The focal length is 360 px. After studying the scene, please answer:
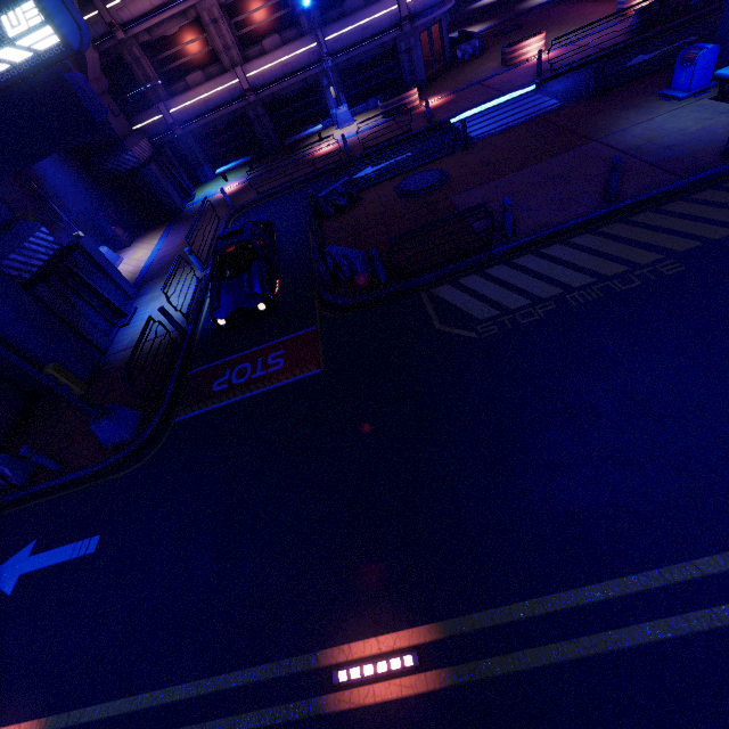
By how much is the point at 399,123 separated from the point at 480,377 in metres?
18.4

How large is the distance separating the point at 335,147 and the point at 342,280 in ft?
45.4

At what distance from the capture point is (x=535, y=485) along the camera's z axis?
5734mm

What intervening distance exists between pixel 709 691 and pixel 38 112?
10.6 metres

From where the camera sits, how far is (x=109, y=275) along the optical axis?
47.4 ft

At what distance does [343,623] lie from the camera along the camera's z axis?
5.32 metres

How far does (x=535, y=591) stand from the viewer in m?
4.86

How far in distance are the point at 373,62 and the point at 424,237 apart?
1855cm

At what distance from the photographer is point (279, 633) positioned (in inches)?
217

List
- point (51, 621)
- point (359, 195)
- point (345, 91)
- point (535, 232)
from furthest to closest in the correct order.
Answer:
point (345, 91), point (359, 195), point (535, 232), point (51, 621)

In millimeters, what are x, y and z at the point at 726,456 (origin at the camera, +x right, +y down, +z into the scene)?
(5151, 1306, 5191)

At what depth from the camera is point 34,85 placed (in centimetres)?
470

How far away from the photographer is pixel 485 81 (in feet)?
65.8

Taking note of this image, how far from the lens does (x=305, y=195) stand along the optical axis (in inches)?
699

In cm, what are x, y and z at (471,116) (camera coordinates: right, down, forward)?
(516, -1201, 1767)

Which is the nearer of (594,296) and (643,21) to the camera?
(594,296)

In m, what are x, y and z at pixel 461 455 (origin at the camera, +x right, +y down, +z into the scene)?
(1.73, 1.60, 6.46)

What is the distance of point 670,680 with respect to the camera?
3988 mm

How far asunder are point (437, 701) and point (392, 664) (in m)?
0.65

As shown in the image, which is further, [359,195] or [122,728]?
[359,195]

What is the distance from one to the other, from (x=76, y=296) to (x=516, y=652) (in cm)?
1566

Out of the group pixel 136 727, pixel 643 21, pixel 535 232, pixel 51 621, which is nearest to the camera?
pixel 136 727
